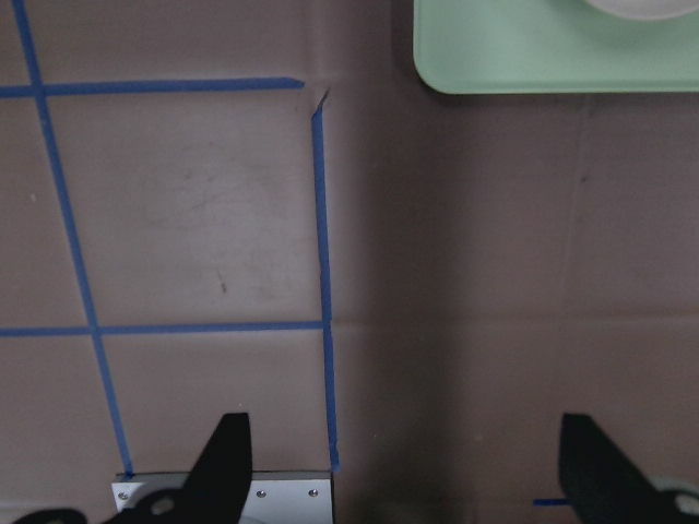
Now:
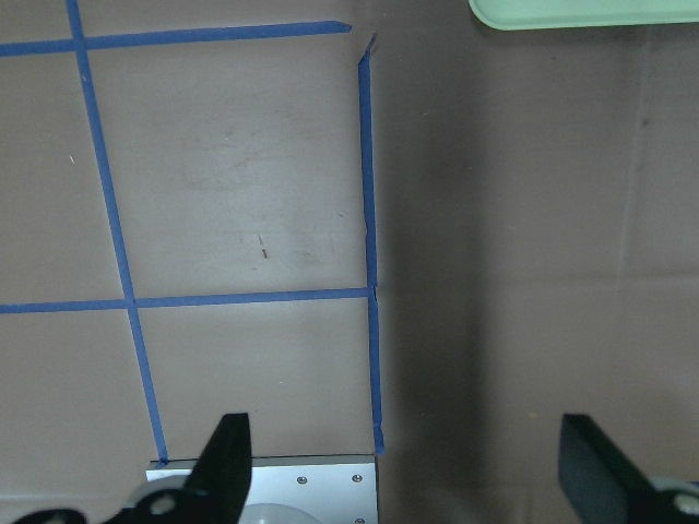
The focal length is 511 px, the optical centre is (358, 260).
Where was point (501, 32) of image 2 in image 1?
[447, 95]
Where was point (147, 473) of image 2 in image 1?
[113, 485]
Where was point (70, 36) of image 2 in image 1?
[28, 83]
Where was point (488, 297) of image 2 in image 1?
[436, 332]
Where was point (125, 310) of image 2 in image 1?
[89, 337]
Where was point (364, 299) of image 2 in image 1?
[319, 331]
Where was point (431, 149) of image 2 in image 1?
[383, 196]
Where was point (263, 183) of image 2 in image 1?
[221, 224]
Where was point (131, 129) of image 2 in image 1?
[92, 171]
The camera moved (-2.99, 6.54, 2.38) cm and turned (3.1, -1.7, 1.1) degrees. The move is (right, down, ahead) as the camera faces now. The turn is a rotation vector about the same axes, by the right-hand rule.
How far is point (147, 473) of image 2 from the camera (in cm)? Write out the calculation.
Same point in image 1: (113, 485)
Lens distortion: small
Without the rotation = (113, 485) rotated by (-3.1, 1.7, -1.1) degrees = (130, 520)
Disparity in y = 520 - 473 = 47 px
Pixels from centre = 520 - 260 = 260 px
Depth = (focal length · move down - pixels from centre · move ahead) / disparity = (511 · 6.54 - 260 · 2.38) / 47 = (3341.94 - 618.8) / 47 = 2723.14 / 47 = 57.9 cm
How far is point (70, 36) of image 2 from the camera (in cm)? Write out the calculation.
Same point in image 1: (28, 83)
Lens distortion: small
Without the rotation = (28, 83) rotated by (-3.1, 1.7, -1.1) degrees = (51, 122)
Disparity in y = 122 - 36 = 86 px
Pixels from centre = 122 - 260 = -138 px
Depth = (focal length · move down - pixels from centre · move ahead) / disparity = (511 · 6.54 - (-138) · 2.38) / 86 = (3341.94 - (-328.44)) / 86 = 3670.38 / 86 = 42.7 cm
